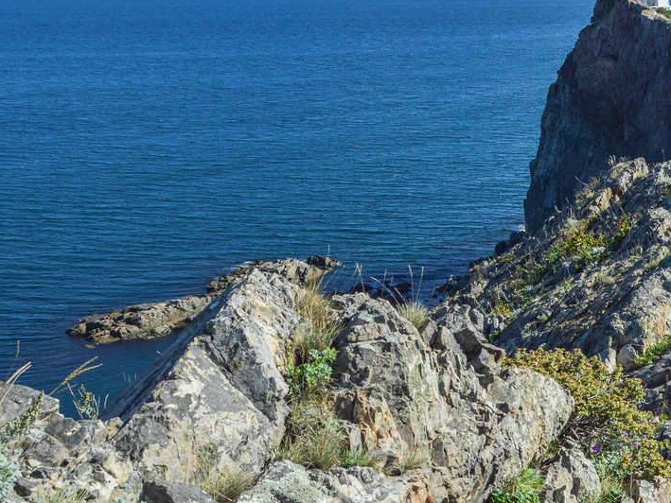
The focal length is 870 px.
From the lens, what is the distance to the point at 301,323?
775 centimetres

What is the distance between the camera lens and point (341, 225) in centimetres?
5812

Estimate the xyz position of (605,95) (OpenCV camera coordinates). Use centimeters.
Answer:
(2037, -1178, 6284)

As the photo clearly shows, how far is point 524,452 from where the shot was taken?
26.1 feet

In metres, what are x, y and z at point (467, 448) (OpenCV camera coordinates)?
(1.12, 1.66, 7.32)

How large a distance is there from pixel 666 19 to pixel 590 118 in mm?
9138

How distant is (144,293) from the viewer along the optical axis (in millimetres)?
48794

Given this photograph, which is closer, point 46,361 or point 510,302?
point 510,302

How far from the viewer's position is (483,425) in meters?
7.62

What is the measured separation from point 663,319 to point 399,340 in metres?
7.11

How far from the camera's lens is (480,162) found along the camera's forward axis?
7504cm

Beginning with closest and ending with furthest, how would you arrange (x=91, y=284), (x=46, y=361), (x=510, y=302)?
(x=510, y=302) → (x=46, y=361) → (x=91, y=284)

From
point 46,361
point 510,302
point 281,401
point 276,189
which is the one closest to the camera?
point 281,401

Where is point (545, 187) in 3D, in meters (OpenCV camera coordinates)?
(15.34, -4.64, 61.63)

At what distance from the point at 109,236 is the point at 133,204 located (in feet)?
21.0

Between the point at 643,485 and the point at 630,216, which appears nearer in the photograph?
the point at 643,485

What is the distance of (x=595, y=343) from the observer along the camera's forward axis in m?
12.9

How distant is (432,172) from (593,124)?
14.5 metres

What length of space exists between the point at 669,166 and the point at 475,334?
42.1ft

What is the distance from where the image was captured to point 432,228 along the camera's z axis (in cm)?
5915

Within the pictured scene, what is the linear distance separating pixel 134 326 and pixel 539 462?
37349 millimetres

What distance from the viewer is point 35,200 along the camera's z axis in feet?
207

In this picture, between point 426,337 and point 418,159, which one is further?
point 418,159
